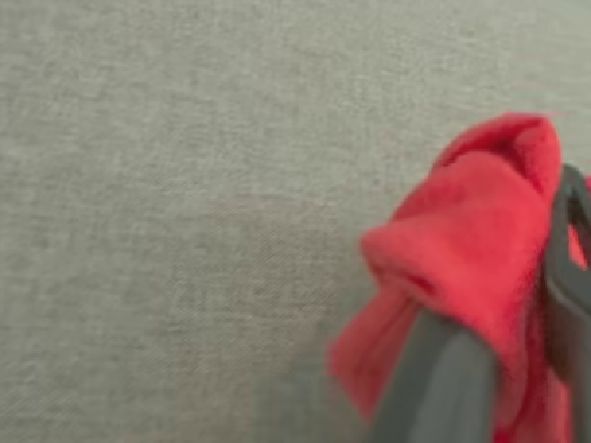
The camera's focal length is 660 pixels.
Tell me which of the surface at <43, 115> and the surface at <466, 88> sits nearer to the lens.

the surface at <43, 115>

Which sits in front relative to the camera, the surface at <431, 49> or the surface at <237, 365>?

the surface at <237, 365>

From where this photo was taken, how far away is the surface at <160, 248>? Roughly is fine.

18 centimeters

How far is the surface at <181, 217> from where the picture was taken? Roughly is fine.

19 centimeters

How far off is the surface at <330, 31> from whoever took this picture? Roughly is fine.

23 centimeters

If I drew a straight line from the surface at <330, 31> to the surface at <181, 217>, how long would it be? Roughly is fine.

9 centimeters

